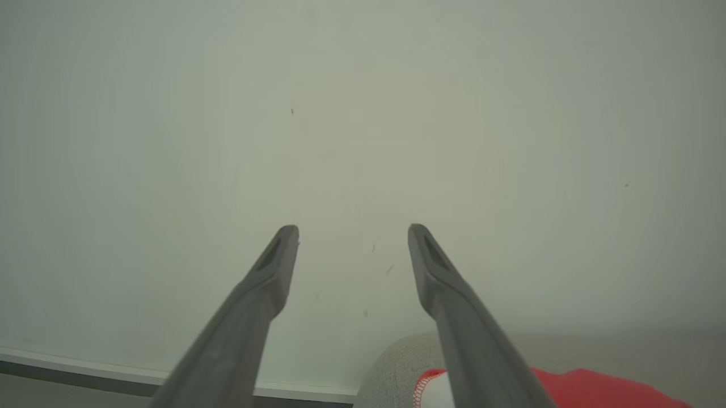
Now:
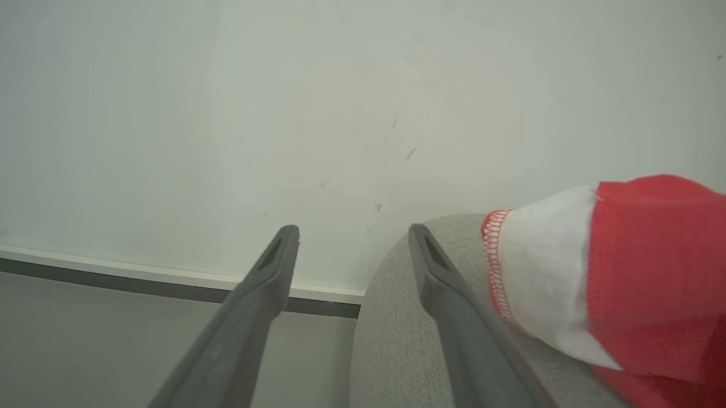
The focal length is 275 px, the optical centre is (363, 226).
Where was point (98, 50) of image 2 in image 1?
[140, 202]
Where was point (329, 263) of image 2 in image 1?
[322, 359]
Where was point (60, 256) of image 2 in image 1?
[80, 360]
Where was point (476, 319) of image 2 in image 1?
on the gripper
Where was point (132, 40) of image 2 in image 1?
[168, 196]
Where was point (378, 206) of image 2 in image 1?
[361, 309]
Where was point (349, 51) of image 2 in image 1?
[332, 201]
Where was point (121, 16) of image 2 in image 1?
[161, 180]
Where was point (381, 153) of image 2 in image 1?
[360, 269]
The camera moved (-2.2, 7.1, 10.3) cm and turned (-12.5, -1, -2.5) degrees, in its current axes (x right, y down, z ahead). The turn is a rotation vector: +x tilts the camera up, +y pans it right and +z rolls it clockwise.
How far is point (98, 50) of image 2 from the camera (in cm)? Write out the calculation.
Same point in image 1: (140, 202)
Lens distortion: too large to triangulate
Depth by eye ≈ 31.9 cm
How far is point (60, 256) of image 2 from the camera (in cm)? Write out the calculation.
Same point in image 1: (80, 360)
Lens distortion: too large to triangulate
Depth by eye ≈ 46.2 cm
